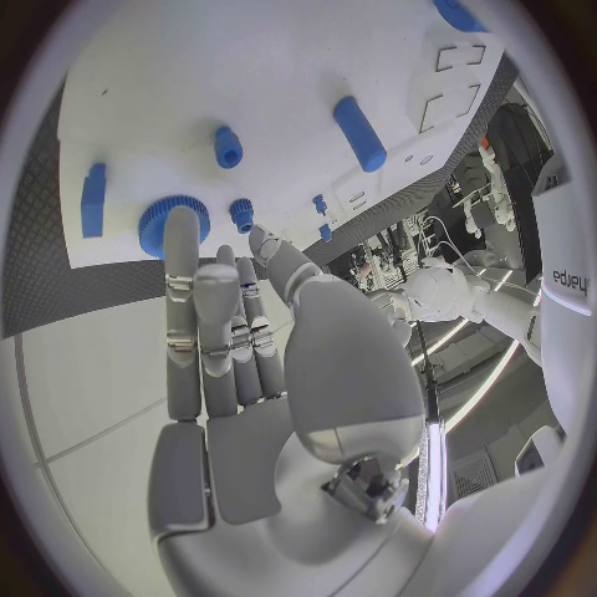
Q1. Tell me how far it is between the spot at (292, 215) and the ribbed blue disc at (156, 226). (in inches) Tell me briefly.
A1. 6.5 in

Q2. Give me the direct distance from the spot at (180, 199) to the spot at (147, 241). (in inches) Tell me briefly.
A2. Around 1.5 in.

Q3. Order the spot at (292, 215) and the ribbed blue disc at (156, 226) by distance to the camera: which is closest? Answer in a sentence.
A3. That's the ribbed blue disc at (156, 226).

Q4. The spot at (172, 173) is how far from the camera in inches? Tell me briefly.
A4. 3.1 in from the camera.

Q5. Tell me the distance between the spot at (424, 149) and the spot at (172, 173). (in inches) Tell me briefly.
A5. approx 11.0 in

